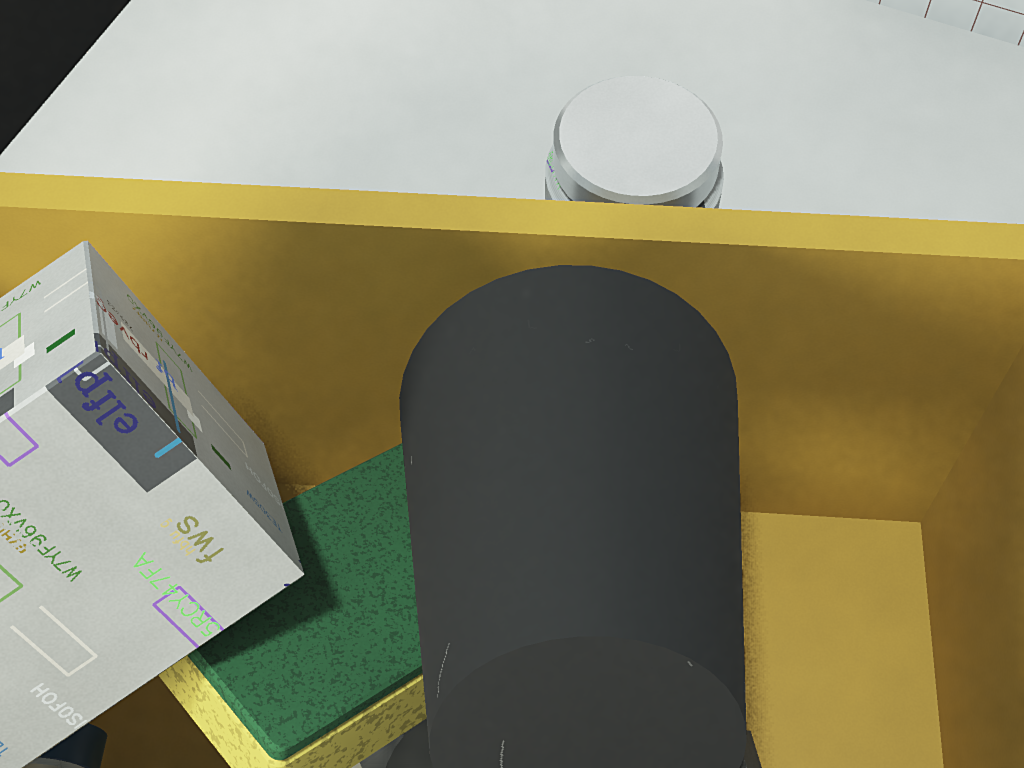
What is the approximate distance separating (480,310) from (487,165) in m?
0.293

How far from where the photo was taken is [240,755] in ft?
1.138

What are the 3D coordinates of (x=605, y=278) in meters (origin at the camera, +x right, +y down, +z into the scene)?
(0.023, -0.026, 0.336)

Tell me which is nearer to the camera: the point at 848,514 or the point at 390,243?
the point at 390,243

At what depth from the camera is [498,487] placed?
0.949 ft

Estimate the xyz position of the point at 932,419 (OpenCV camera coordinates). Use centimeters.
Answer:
(14.1, 1.2, 45.4)

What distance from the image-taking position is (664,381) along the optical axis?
31.5 centimetres

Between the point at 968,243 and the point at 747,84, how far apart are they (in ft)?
0.923

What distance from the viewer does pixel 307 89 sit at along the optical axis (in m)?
0.642

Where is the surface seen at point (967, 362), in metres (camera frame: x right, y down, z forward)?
(0.142, -0.007, 0.423)

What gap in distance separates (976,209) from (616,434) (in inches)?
14.47

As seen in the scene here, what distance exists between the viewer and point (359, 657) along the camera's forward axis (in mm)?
351

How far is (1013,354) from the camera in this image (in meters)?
0.417

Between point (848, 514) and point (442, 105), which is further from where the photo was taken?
point (442, 105)

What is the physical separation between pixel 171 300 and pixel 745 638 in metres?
0.237

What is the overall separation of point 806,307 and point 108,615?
0.217 m

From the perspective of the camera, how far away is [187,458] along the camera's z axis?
298 millimetres

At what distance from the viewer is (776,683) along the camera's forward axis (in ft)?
1.596

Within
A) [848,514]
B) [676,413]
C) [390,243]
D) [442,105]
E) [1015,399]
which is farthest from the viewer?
[442,105]

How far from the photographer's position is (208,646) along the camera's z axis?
1.135 ft

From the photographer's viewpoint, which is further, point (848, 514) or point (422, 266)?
point (848, 514)

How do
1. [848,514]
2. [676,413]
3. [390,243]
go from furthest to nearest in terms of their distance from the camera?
[848,514] → [390,243] → [676,413]

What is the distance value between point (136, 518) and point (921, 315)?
23.5 centimetres
